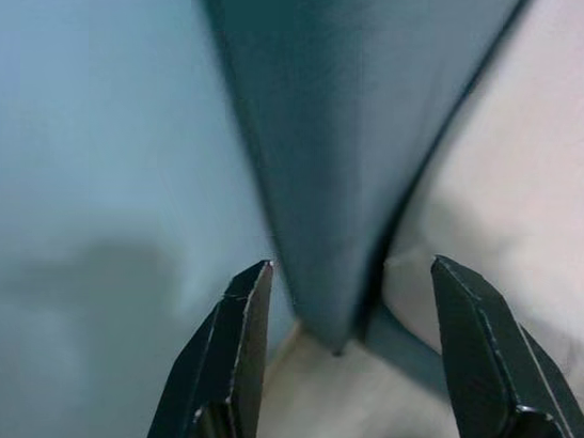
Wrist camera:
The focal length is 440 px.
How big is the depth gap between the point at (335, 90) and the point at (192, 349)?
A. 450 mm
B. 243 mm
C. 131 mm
C. 131 mm

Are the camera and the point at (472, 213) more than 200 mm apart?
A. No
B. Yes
B. Yes

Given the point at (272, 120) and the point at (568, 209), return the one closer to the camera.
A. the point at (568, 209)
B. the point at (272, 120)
B. the point at (272, 120)

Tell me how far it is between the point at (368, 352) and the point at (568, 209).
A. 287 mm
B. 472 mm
B. 472 mm

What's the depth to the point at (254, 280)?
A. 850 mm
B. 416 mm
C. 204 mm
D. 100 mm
D. 100 mm

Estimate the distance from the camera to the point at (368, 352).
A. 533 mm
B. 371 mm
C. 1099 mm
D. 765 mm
D. 765 mm

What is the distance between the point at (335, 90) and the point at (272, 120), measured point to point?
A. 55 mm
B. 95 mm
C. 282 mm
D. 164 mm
A. 55 mm

